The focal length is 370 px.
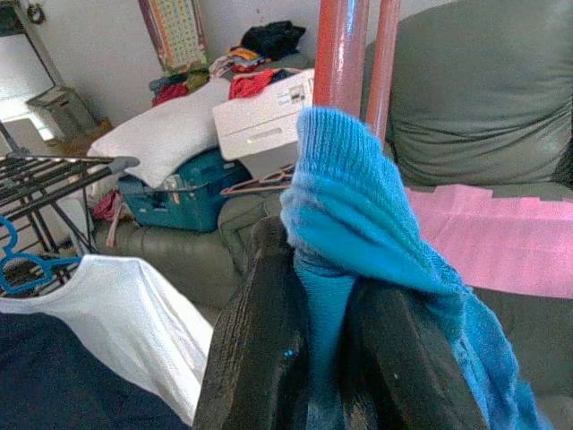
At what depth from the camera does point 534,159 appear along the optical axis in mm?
1053

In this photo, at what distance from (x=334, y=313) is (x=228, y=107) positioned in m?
1.18

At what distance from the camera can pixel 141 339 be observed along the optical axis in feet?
2.09

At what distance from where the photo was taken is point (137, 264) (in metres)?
0.64

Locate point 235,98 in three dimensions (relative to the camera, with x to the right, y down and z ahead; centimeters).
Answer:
(-17.1, -37.6, 116.7)

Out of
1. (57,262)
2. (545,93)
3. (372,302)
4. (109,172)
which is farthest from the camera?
(545,93)

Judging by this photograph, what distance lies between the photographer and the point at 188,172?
3.883 ft

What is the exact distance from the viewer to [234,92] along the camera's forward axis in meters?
1.18

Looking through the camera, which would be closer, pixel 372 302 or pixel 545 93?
pixel 372 302

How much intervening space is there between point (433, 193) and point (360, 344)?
107.6 centimetres

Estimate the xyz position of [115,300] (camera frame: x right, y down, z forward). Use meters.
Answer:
(-0.300, 0.149, 0.622)

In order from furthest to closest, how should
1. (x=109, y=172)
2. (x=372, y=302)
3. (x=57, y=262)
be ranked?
(x=109, y=172), (x=57, y=262), (x=372, y=302)

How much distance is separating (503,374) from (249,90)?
113.6cm

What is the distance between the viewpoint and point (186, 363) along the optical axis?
671 mm

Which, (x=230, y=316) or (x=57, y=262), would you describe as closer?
(x=230, y=316)

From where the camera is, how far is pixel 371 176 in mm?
66

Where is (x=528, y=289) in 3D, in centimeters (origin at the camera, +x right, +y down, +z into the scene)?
(45.5, 14.3, 68.1)

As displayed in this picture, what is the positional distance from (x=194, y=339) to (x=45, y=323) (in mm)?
243

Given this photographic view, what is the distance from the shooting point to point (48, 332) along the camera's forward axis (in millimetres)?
557

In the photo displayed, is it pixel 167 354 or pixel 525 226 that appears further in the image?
pixel 525 226

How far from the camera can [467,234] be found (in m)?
0.86

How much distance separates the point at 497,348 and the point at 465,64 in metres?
1.12

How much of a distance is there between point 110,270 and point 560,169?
1196mm
